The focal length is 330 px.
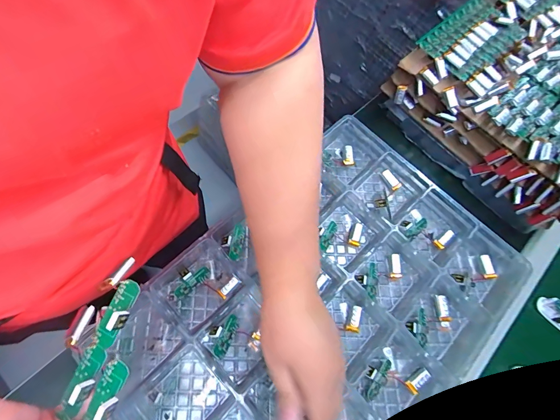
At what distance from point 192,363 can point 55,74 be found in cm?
32.8

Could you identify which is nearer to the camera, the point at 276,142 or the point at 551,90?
the point at 276,142

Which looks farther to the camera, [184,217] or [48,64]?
[184,217]

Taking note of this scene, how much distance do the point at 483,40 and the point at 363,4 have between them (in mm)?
531

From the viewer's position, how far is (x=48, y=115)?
127 millimetres

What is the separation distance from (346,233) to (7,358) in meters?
0.556

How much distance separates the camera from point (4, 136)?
0.118 m

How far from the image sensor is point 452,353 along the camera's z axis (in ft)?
1.421

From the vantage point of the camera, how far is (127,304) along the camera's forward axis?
0.222 meters

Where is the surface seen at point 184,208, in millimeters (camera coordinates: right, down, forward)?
(-139, -2, 454)

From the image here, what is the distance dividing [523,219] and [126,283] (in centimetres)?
58.2

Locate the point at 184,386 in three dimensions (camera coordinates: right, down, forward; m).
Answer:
(-0.106, 0.192, 0.344)

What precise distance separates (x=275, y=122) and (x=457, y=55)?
390 mm

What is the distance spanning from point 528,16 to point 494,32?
0.330ft

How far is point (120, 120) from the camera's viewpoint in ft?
0.533

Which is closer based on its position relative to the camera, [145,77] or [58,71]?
[58,71]

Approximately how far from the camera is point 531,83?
0.533m

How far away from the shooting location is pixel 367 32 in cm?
100.3

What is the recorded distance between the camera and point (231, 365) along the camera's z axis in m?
0.362

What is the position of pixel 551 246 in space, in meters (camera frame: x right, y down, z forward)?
(0.411, 0.056, 0.553)

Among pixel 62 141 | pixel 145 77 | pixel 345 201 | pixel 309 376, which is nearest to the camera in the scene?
pixel 62 141

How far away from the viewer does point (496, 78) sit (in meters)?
0.524

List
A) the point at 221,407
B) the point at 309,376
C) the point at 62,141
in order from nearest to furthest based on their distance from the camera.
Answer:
the point at 62,141 → the point at 309,376 → the point at 221,407
